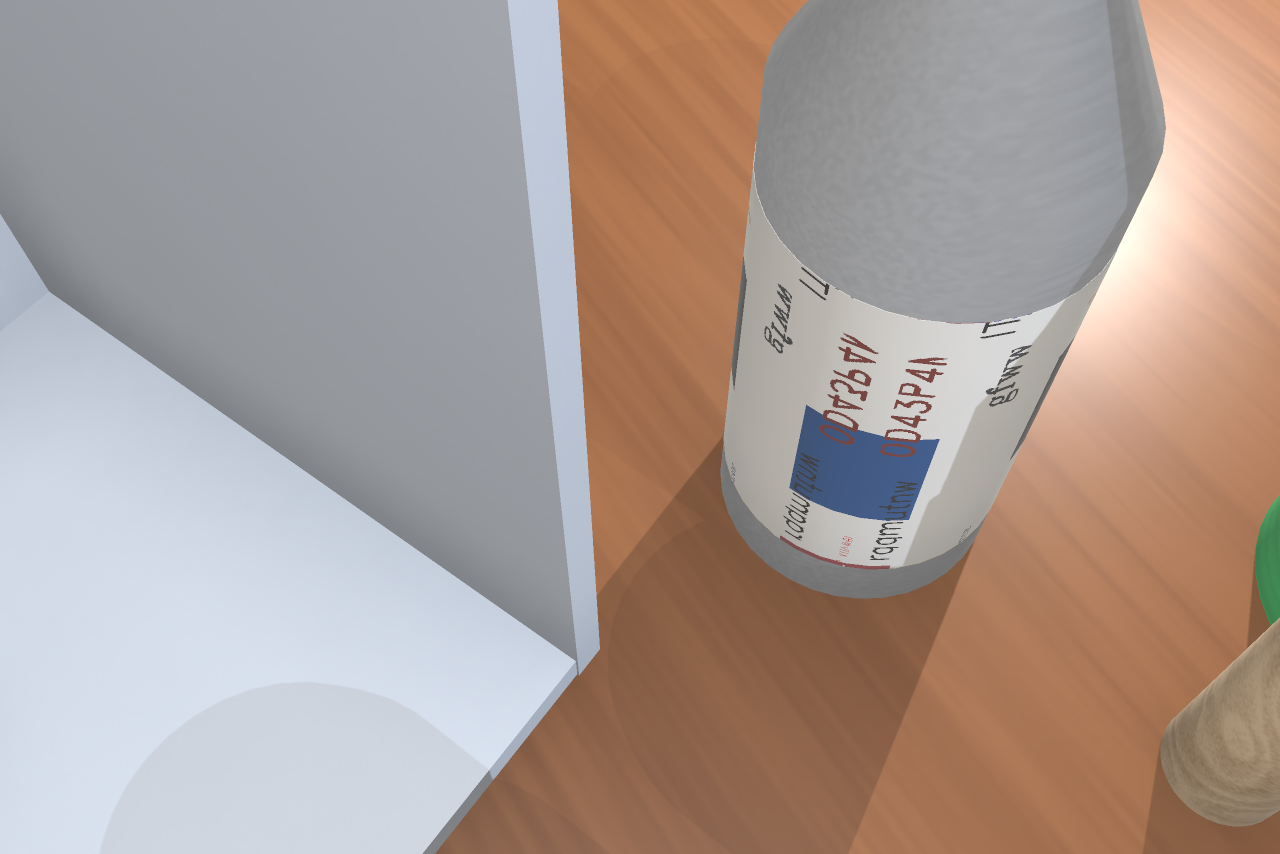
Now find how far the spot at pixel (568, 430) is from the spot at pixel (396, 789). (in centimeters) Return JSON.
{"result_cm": 9.9}
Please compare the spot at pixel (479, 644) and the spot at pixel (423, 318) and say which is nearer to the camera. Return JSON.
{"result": "spot at pixel (423, 318)"}
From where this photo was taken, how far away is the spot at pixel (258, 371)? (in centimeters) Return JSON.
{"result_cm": 25.9}
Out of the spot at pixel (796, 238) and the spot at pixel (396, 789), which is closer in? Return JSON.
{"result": "spot at pixel (796, 238)"}
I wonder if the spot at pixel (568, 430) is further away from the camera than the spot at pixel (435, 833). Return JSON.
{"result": false}
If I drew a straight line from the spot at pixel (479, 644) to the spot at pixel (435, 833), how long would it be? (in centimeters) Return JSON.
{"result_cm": 3.9}
